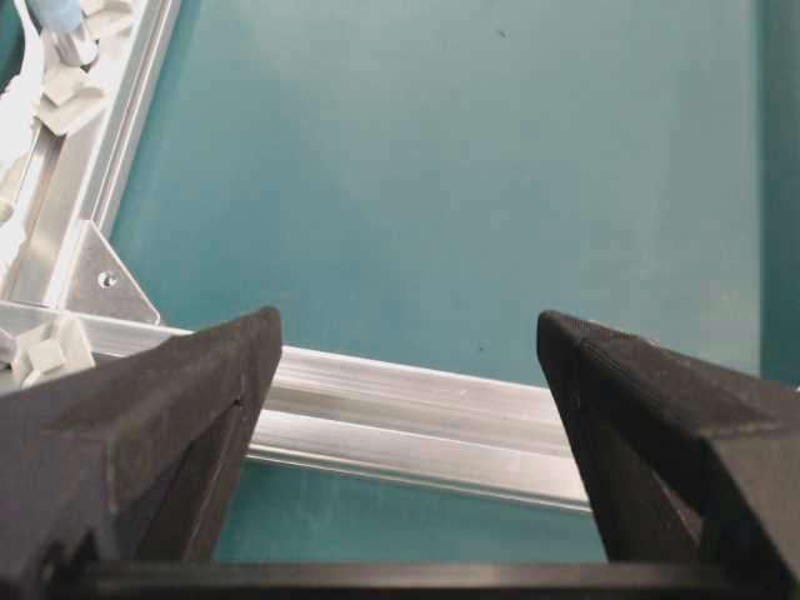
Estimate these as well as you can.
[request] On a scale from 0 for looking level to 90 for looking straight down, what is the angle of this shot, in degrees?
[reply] 70
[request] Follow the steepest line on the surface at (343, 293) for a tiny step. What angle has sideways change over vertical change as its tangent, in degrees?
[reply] 90
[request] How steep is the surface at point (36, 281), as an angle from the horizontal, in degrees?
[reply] 4
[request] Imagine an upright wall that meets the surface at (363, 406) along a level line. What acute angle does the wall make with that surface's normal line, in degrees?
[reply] 14
